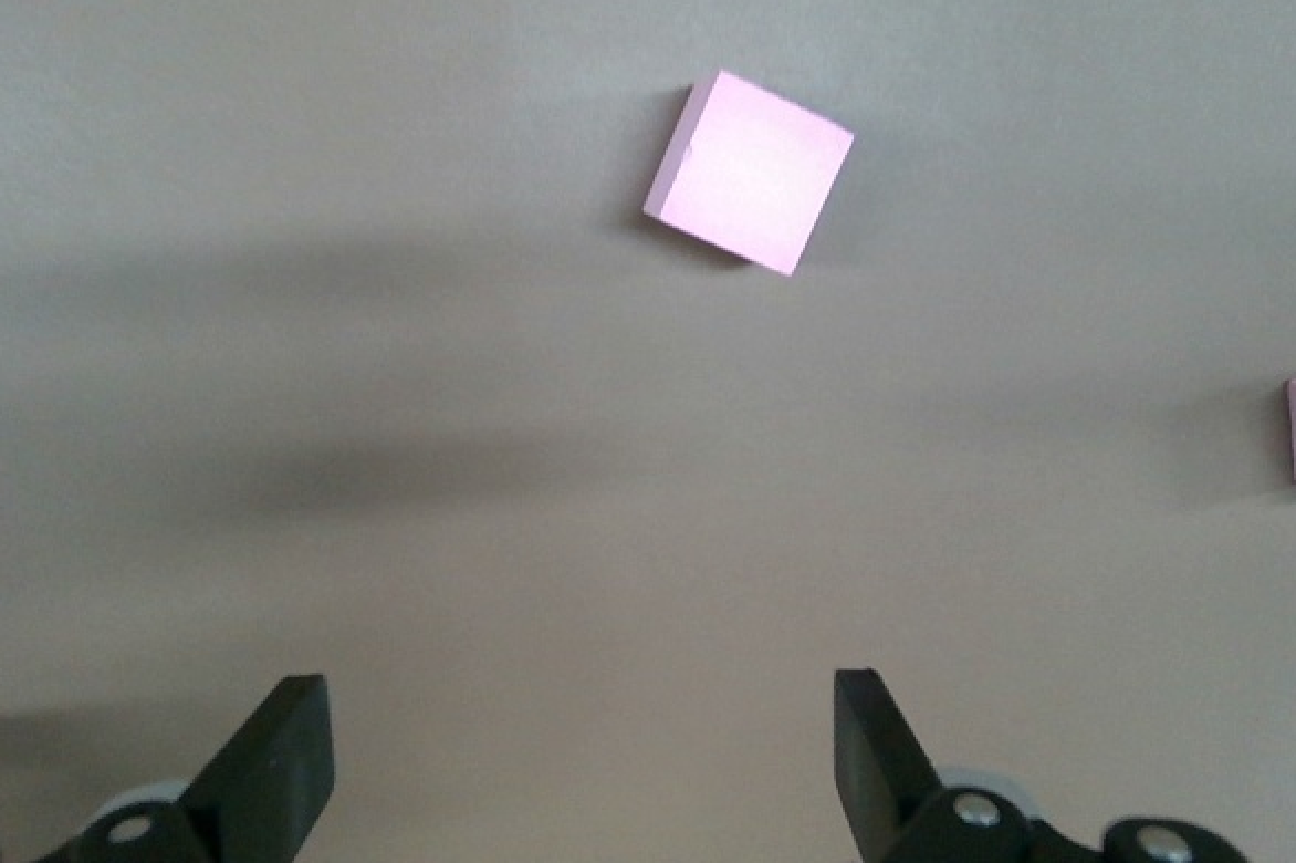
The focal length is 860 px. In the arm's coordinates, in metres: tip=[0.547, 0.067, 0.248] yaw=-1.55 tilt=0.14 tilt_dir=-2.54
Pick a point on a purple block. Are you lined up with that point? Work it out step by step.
Purple block: at (753, 162)
Spot straight below the gripper: (574, 379)
Gap right in the image ≈ 0.070 m
Gap up in the image ≈ 0.099 m
Image right, in the arm's axes = (cos(yaw), sin(yaw)) = (cos(-1.55), sin(-1.55)) = (0.021, -1.000)
Image up, in the arm's axes = (-sin(yaw), cos(yaw)) = (1.000, 0.021)
Move = gap right × image right + gap up × image up = 0.070 × (0.021, -1.000) + 0.099 × (1.000, 0.021) = (0.100, -0.068) m
Goal = tip + move = (0.547, 0.067) + (0.100, -0.068) = (0.647, -0.001) m
Length of the move = √(0.100² + (-0.068)²) = 0.121 m
Lined up (within 0.02 m)? 0.121 ≥ 0.02, so no
